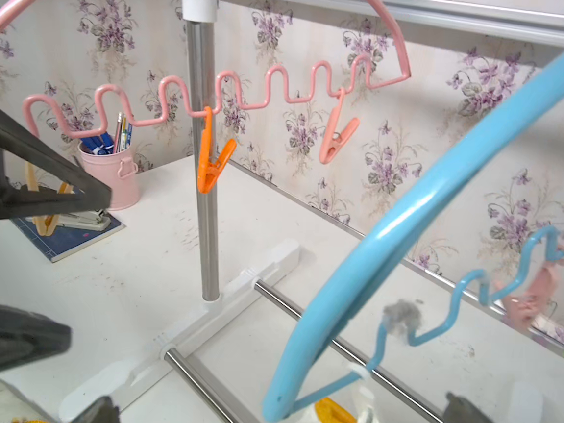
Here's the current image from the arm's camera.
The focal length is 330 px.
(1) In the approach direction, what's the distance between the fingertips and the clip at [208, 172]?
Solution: 25.4 centimeters
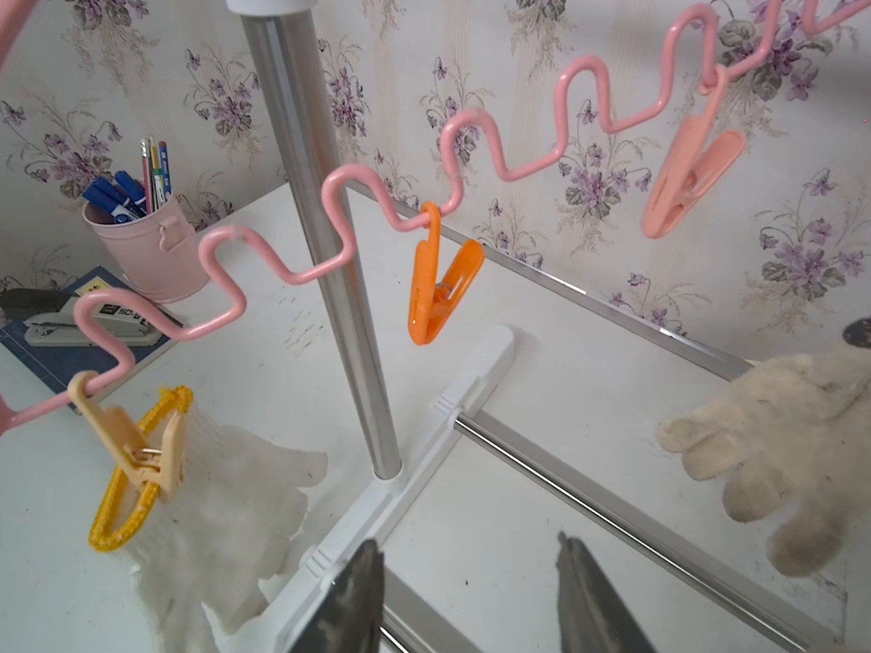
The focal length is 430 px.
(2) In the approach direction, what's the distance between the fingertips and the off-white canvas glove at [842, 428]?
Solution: 13.3 centimeters
